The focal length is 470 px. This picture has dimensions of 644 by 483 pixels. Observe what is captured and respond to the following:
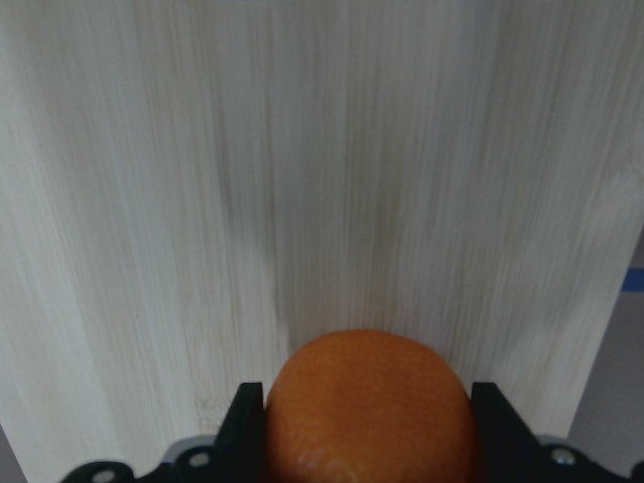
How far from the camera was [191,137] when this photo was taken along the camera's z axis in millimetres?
141

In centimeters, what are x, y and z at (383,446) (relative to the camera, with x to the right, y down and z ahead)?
(1.5, 5.1, 11.6)

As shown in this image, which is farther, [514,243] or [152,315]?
[152,315]

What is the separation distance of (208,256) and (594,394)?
0.514 ft

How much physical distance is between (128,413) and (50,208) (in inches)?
3.73

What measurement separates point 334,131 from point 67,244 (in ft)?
0.332

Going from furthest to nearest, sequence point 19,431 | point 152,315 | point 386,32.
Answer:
point 19,431 > point 152,315 > point 386,32

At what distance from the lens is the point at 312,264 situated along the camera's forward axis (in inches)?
6.16

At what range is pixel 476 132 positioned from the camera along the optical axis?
0.433 ft

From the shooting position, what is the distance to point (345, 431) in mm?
119

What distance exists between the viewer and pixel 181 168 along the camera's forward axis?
0.146 metres

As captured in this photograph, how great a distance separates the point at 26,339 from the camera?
0.608ft

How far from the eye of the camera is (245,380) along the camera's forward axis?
0.602 ft

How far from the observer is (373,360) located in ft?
0.451

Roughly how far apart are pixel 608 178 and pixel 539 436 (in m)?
0.104

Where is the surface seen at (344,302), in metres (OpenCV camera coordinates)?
(0.008, 0.021, 0.162)

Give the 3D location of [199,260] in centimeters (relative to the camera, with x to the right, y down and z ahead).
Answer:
(-4.2, 0.7, 16.0)

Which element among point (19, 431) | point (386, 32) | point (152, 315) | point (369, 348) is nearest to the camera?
point (386, 32)

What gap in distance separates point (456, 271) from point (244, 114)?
0.083 meters

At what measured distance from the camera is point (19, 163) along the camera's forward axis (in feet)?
0.493

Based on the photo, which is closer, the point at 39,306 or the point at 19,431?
the point at 39,306

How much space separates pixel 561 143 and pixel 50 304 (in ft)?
0.597

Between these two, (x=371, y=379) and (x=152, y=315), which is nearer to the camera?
(x=371, y=379)
